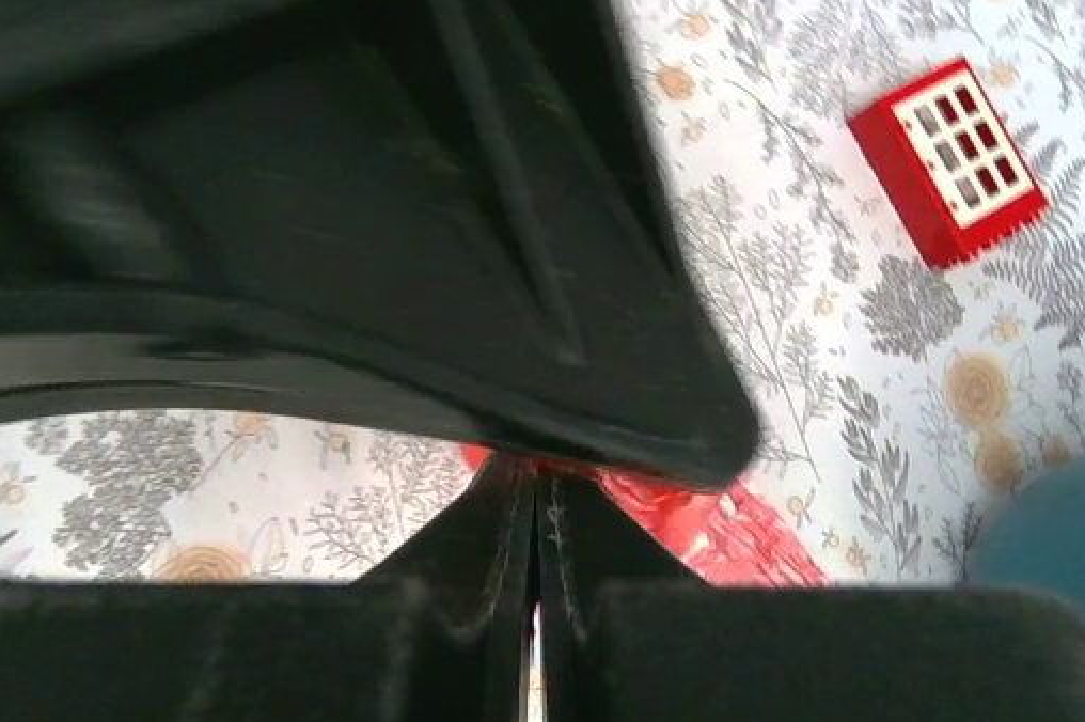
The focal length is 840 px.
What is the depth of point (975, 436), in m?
0.459
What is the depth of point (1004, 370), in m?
0.469
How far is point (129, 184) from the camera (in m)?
0.068
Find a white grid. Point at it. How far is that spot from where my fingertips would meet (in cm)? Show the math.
Where the fingertips would meet: at (537, 440), depth ≈ 14.9 cm
White grid: at (955, 131), depth ≈ 44.8 cm
Forward = object depth − fingertip depth = 44.8 − 14.9 = 29.9 cm
Right of the fingertips ≈ 22.2 cm
Down from the fingertips ≈ -12.7 cm
Total distance = √(forward² + right² + down²) = √(29.9² + 22.2² + (-12.7)²) = 39.3 cm
